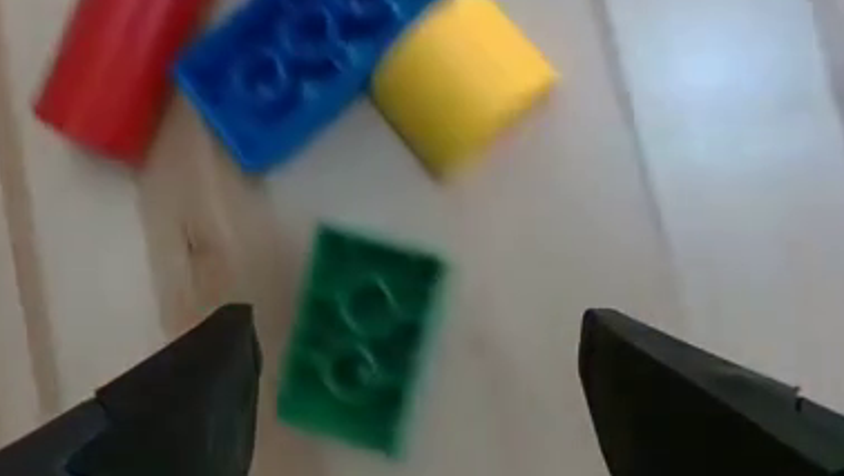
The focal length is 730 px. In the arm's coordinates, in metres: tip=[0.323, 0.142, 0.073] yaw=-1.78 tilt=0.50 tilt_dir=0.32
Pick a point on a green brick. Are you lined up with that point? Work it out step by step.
Green brick: at (360, 338)
Going straight down, the gripper lands at: (479, 306)
Error right in the picture ≈ -0.025 m
Error up in the picture ≈ -0.006 m
Picture right, in the arm's axes = (cos(yaw), sin(yaw)) = (cos(-1.78), sin(-1.78)) = (-0.208, -0.978)
Picture up, in the arm's axes = (-sin(yaw), cos(yaw)) = (0.978, -0.208)
Move = error right * picture right + error up * picture up = -0.025 * (-0.208, -0.978) + (-0.006) * (0.978, -0.208) = (-0.001, 0.026) m
Goal = tip + move = (0.323, 0.142) + (-0.001, 0.026) = (0.322, 0.168) m
Length of the move = sqrt((-0.001)^2 + 0.026^2) = 0.026 m
Lined up (within 0.02 m)? 0.026 >= 0.02, so no
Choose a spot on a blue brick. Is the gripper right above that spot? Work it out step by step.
Blue brick: at (313, 30)
Going straight down, the gripper lands at: (479, 306)
Error right in the picture ≈ -0.035 m
Error up in the picture ≈ 0.065 m
Picture right, in the arm's axes = (cos(yaw), sin(yaw)) = (cos(-1.78), sin(-1.78)) = (-0.208, -0.978)
Picture up, in the arm's axes = (-sin(yaw), cos(yaw)) = (0.978, -0.208)
Move = error right * picture right + error up * picture up = -0.035 * (-0.208, -0.978) + 0.065 * (0.978, -0.208) = (0.071, 0.021) m
Goal = tip + move = (0.323, 0.142) + (0.071, 0.021) = (0.394, 0.163) m
Length of the move = sqrt(0.071^2 + 0.021^2) = 0.074 m
Lined up (within 0.02 m)? 0.074 >= 0.02, so no
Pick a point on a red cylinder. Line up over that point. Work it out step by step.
Red cylinder: at (128, 25)
Going straight down, the gripper lands at: (479, 306)
Error right in the picture ≈ -0.081 m
Error up in the picture ≈ 0.068 m
Picture right, in the arm's axes = (cos(yaw), sin(yaw)) = (cos(-1.78), sin(-1.78)) = (-0.208, -0.978)
Picture up, in the arm's axes = (-sin(yaw), cos(yaw)) = (0.978, -0.208)
Move = error right * picture right + error up * picture up = -0.081 * (-0.208, -0.978) + 0.068 * (0.978, -0.208) = (0.083, 0.065) m
Goal = tip + move = (0.323, 0.142) + (0.083, 0.065) = (0.406, 0.207) m
Length of the move = sqrt(0.083^2 + 0.065^2) = 0.105 m
Lined up already (within 0.02 m)? 0.105 >= 0.02, so no
